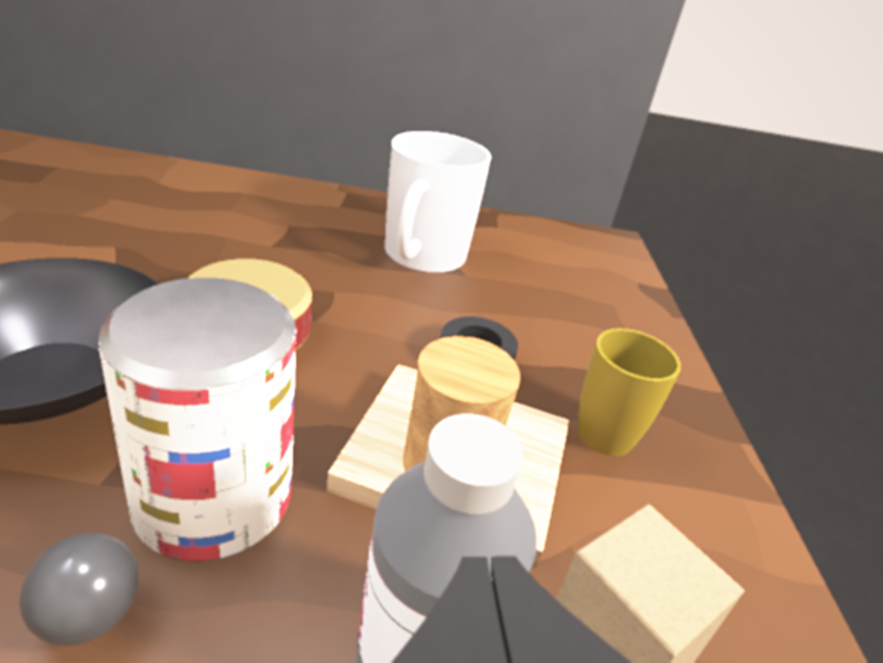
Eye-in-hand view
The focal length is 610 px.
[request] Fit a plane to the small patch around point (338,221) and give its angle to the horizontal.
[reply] 0°
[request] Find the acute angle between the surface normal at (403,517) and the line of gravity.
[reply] 57°
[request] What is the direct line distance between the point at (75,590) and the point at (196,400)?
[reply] 82 mm
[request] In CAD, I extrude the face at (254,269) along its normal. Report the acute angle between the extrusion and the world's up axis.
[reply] 0°
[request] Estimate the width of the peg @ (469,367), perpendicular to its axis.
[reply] 49 mm
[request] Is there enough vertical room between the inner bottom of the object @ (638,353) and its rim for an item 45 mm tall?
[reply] yes
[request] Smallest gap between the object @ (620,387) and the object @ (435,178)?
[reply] 176 mm
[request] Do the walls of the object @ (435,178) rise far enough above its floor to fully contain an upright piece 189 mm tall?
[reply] no
